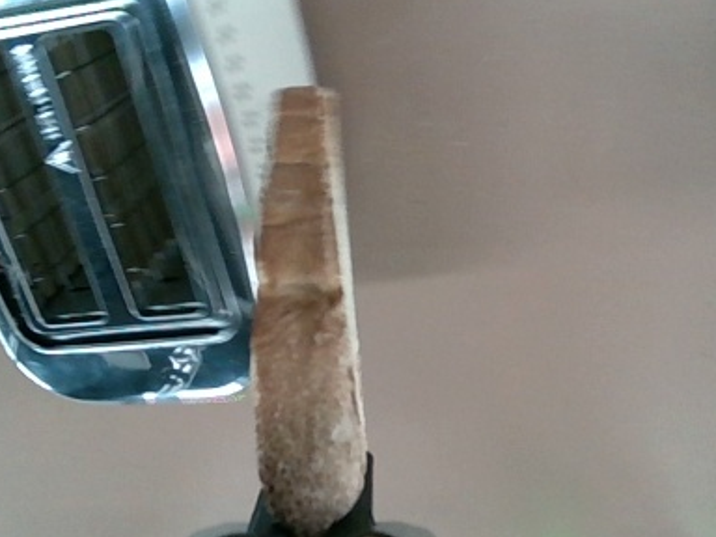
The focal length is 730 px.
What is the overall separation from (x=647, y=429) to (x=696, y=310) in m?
0.116

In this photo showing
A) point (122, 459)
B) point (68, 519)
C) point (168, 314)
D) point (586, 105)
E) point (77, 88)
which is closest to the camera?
point (77, 88)

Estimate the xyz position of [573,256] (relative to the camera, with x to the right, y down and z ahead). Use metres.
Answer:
(0.153, -0.009, 0.511)

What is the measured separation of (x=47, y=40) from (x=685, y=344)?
468 millimetres

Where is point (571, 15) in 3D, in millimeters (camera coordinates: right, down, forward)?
(130, -154, 428)

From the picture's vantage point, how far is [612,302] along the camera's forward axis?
0.526 m

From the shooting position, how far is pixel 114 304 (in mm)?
353

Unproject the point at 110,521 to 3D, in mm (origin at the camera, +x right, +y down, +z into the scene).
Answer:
(-241, 246, 723)

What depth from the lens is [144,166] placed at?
34.5cm

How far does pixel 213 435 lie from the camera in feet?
2.121

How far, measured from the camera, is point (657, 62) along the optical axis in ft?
1.426

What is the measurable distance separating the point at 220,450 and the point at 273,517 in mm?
544

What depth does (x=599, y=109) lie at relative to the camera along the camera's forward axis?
0.455m

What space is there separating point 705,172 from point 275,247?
41.0cm

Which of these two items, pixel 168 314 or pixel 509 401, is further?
pixel 509 401

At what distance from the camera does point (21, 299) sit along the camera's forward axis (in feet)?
1.173

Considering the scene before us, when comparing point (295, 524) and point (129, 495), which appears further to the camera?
point (129, 495)

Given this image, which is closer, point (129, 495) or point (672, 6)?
point (672, 6)

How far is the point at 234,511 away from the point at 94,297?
15.75 inches

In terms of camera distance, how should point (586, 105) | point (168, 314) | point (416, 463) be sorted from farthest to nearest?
point (416, 463), point (586, 105), point (168, 314)

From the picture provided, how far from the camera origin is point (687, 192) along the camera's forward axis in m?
0.475

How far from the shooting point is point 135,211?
35.2cm

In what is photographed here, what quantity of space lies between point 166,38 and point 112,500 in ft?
1.810
